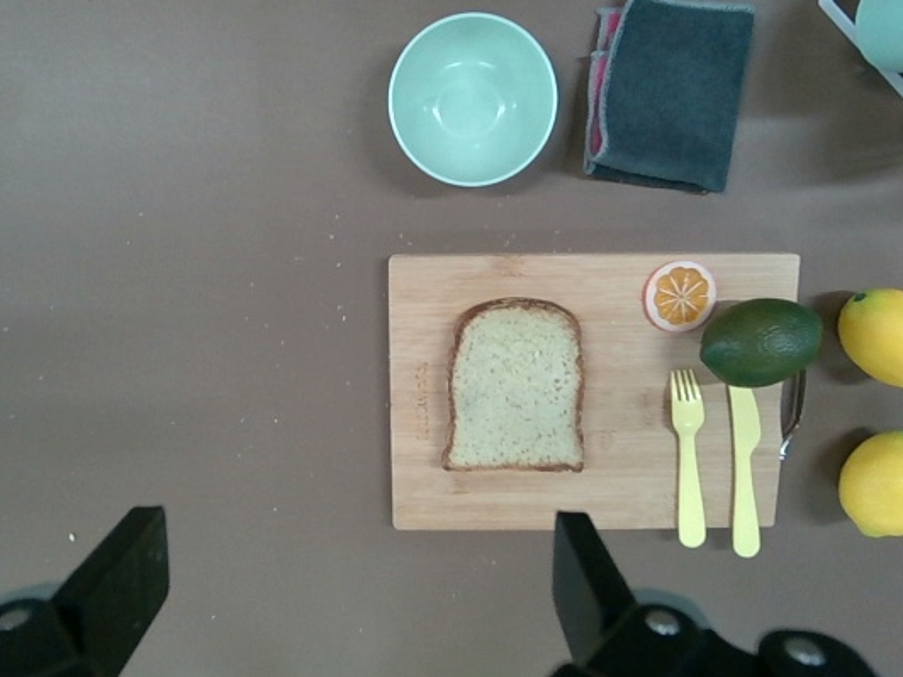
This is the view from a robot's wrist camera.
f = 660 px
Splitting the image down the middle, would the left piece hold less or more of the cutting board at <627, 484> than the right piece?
less
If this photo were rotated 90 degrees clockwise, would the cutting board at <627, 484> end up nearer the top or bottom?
bottom
